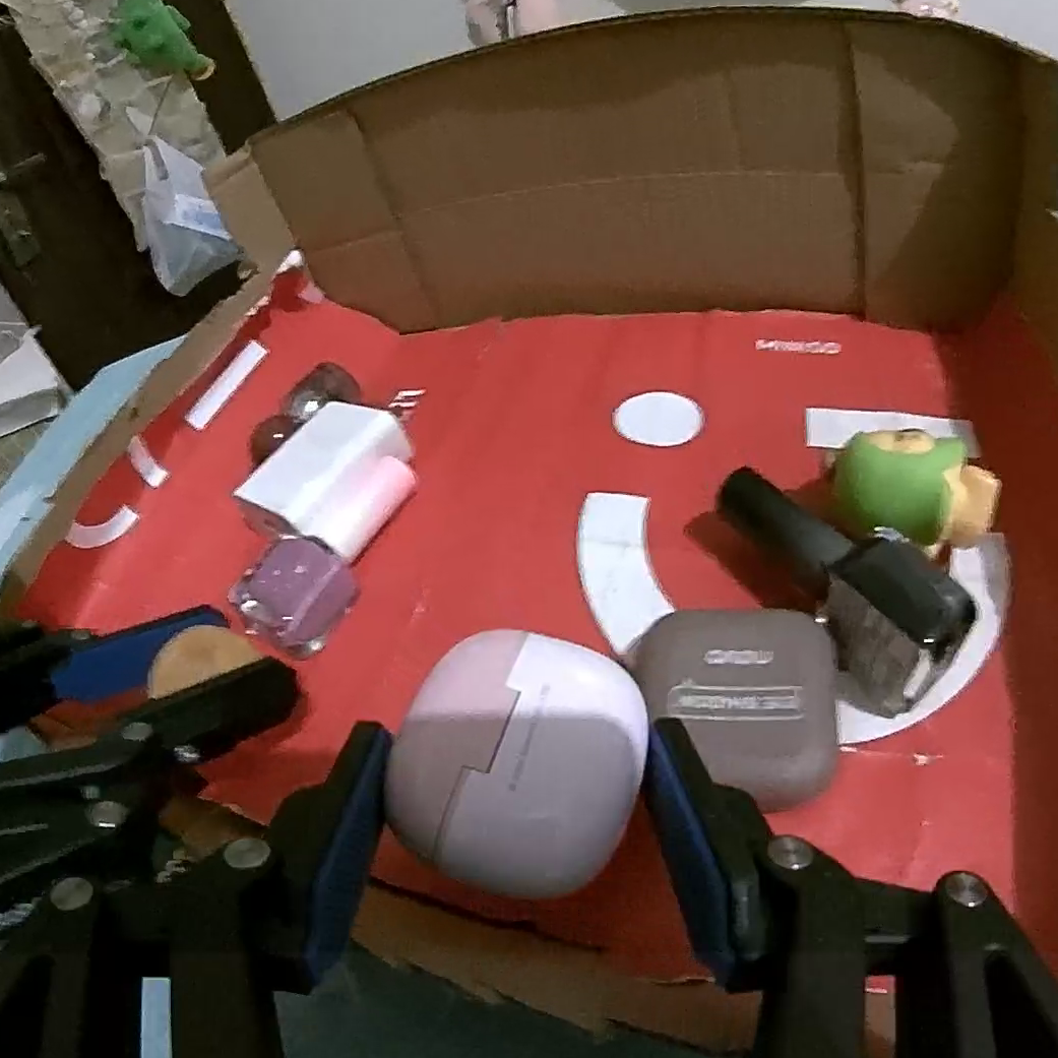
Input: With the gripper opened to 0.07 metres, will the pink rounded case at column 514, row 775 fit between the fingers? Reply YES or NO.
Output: YES
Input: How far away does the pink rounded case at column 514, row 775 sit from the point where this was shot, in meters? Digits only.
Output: 0.100
